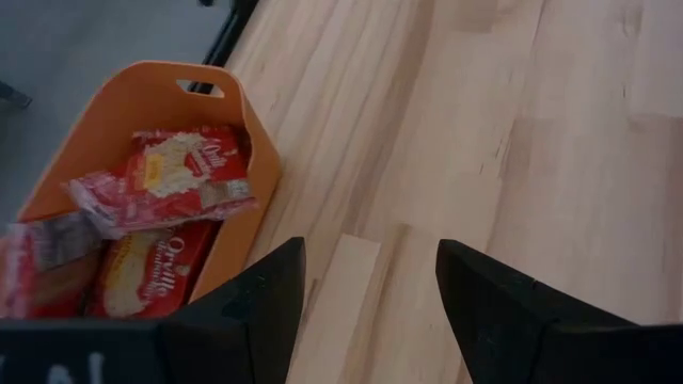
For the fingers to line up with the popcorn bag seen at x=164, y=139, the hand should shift 0.20 m to the left.
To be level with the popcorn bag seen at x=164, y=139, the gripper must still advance 0.26 m.
